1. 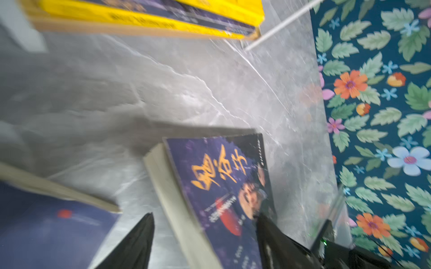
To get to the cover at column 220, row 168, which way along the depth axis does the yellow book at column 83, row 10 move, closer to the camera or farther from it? Farther.
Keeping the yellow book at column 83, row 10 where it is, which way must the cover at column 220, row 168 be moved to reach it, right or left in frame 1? Left.
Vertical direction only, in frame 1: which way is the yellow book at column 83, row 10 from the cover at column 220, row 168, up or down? Up.
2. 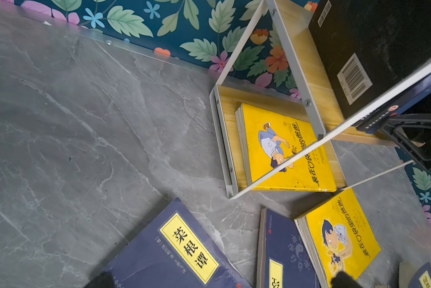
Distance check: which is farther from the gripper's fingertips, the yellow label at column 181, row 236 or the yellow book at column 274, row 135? The yellow book.
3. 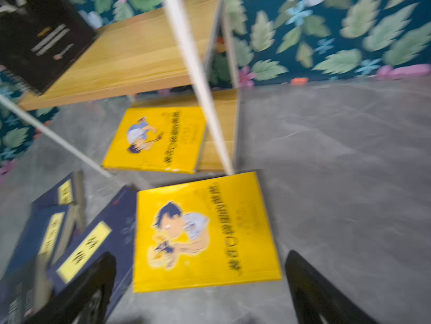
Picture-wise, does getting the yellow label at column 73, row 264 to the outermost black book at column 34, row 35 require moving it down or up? Up.
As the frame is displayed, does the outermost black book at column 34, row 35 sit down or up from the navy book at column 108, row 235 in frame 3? Up.
